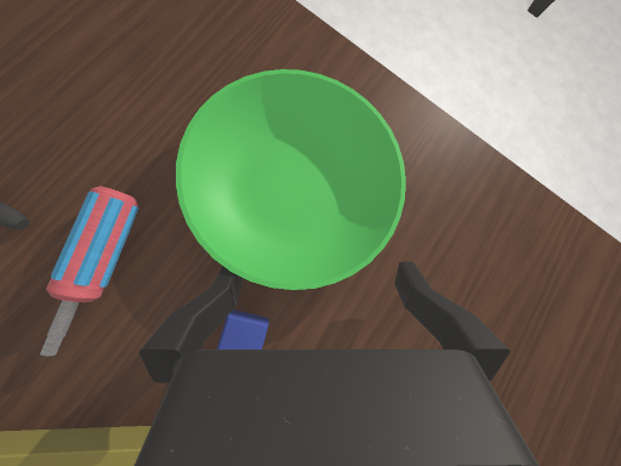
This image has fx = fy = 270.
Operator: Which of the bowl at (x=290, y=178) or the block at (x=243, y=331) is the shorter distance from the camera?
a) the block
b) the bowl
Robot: a)
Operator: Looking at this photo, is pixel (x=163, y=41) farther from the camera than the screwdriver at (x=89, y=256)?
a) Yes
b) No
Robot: a)
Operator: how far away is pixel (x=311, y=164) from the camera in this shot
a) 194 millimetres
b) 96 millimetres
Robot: a)
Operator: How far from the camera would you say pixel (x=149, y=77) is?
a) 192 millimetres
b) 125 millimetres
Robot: a)
